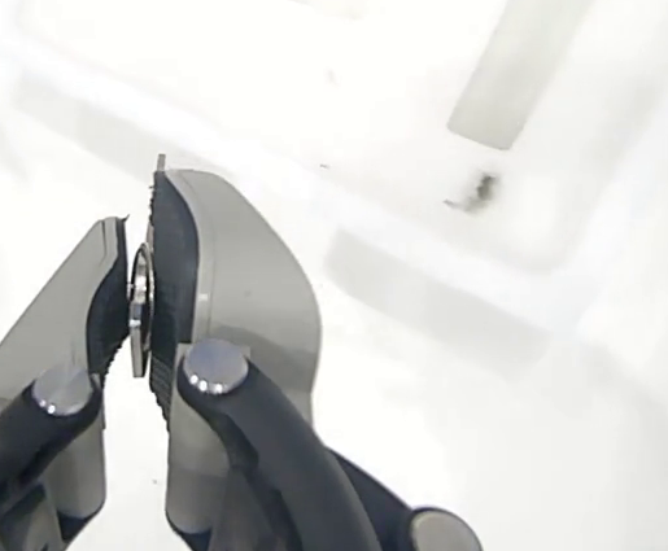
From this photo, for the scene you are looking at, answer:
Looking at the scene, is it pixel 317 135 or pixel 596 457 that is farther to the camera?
pixel 596 457

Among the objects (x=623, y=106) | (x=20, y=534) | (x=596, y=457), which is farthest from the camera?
(x=596, y=457)

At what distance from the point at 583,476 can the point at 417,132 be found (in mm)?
157

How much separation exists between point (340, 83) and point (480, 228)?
7.8 centimetres

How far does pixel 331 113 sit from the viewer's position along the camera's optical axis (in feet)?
0.841

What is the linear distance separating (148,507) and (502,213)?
24.6cm

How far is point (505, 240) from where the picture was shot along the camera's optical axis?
0.811ft

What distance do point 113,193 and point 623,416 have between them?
255 millimetres

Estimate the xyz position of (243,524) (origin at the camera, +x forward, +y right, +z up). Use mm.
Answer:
(80, -12, -31)

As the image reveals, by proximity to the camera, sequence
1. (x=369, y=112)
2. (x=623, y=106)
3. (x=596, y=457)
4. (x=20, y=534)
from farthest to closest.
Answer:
(x=596, y=457), (x=369, y=112), (x=623, y=106), (x=20, y=534)

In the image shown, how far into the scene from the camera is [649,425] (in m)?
0.282

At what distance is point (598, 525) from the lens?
11.47 inches

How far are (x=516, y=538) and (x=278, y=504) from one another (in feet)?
0.842

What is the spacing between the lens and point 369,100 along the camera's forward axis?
254 millimetres

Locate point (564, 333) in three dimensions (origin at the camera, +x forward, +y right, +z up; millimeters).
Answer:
(283, 89, -23)

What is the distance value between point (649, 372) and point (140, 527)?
262 millimetres

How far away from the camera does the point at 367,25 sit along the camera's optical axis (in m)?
0.250

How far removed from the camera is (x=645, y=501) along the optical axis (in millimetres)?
286

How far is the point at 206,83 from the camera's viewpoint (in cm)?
26.4

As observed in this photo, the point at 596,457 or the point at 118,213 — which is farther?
the point at 118,213

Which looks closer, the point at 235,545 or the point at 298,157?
the point at 235,545

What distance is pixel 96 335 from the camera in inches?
3.80

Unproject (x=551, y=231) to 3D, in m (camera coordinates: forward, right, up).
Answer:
(0.243, 0.073, 0.016)
